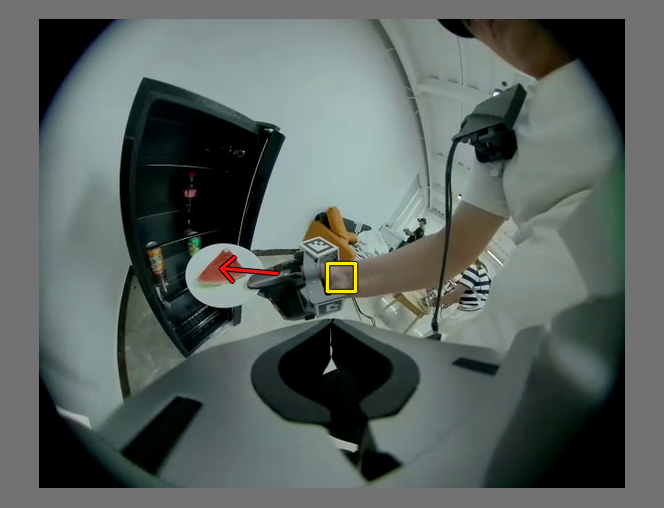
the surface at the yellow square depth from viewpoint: 26cm
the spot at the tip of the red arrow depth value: 22cm
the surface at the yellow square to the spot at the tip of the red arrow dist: 23cm
